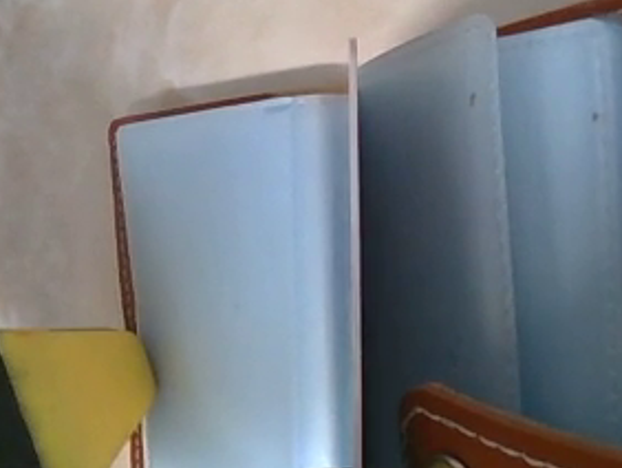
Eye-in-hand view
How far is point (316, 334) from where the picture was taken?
It's roughly 130 mm from the lens.
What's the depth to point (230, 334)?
Its depth is about 149 mm.
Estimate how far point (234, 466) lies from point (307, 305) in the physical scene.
~37 mm
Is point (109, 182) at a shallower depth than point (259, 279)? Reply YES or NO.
NO
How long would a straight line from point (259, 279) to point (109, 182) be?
Approximately 85 mm.
